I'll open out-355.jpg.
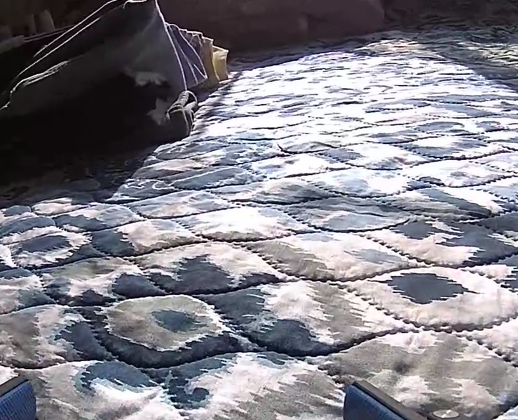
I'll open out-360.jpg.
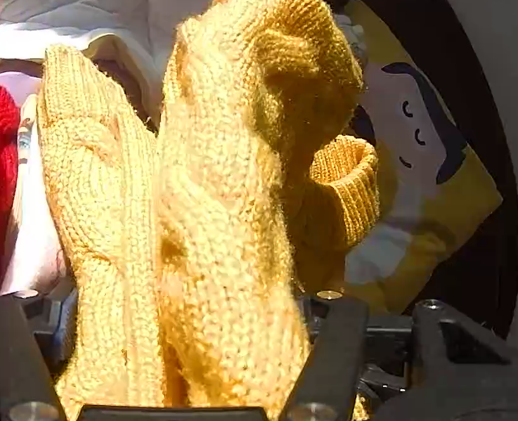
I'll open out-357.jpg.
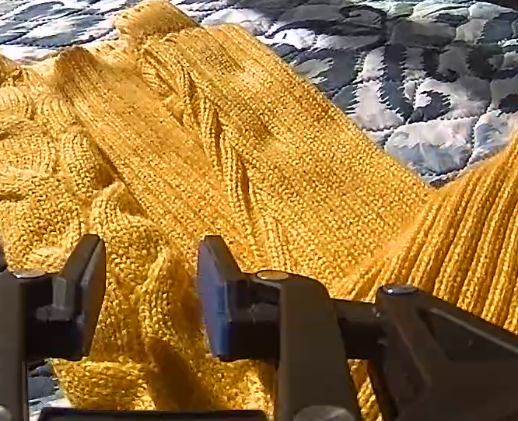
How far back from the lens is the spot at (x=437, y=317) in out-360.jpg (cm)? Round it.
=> Roughly 10 cm
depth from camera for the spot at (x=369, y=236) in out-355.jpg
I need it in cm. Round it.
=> Roughly 24 cm
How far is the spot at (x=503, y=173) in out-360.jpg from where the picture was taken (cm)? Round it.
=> Roughly 78 cm
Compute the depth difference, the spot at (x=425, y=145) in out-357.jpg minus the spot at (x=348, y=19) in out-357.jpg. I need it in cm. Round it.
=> Roughly -13 cm
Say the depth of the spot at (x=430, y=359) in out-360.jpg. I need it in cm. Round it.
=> Roughly 8 cm
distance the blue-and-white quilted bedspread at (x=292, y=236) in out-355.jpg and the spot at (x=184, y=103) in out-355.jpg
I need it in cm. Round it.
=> Roughly 32 cm
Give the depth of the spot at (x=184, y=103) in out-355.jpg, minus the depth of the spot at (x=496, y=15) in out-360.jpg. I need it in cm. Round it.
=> -19 cm
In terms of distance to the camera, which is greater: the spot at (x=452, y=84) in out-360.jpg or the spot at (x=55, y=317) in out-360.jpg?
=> The spot at (x=452, y=84) in out-360.jpg
